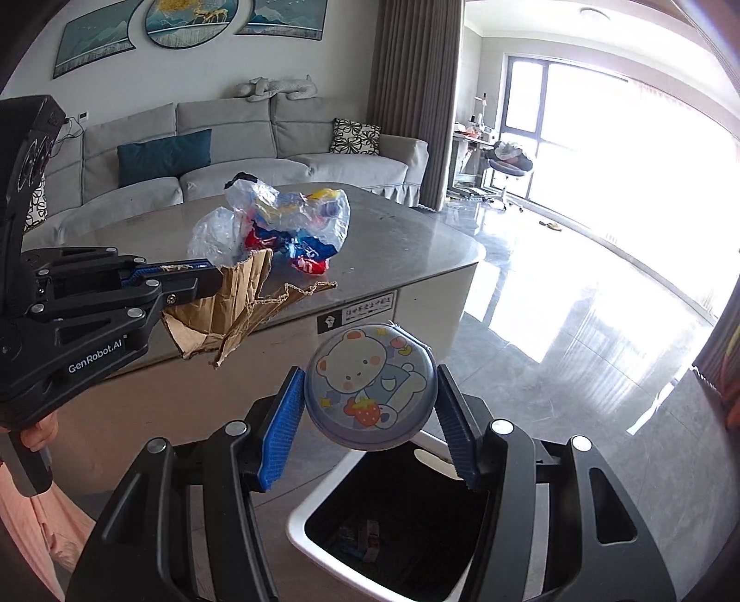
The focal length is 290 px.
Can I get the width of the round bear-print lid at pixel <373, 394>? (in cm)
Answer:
5.3 cm
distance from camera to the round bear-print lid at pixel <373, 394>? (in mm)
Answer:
105 mm
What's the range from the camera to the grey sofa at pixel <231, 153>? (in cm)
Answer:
157.9 cm
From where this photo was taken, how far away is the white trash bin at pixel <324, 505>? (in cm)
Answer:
25.2 cm
